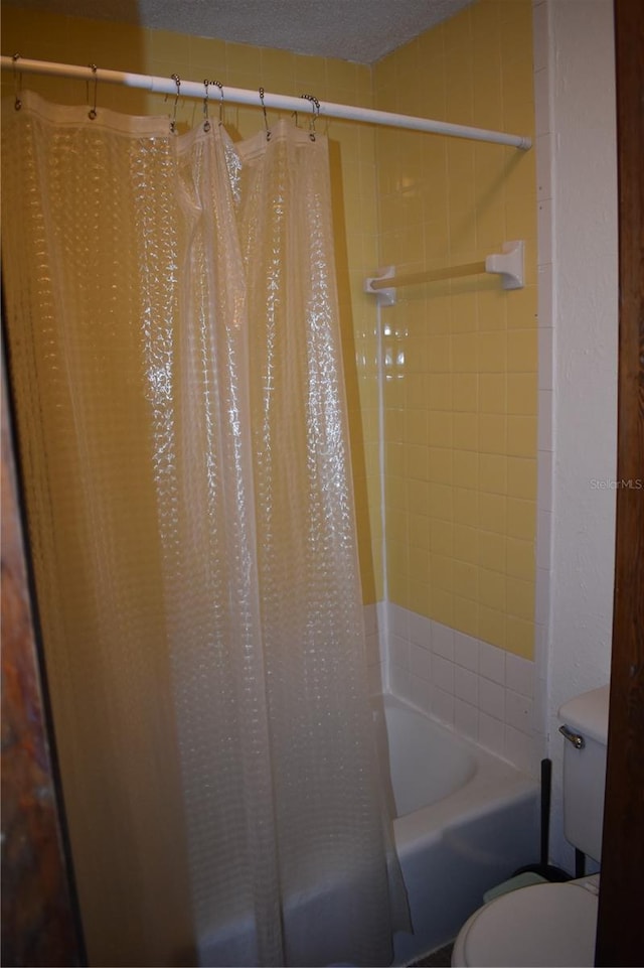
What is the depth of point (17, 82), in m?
1.280
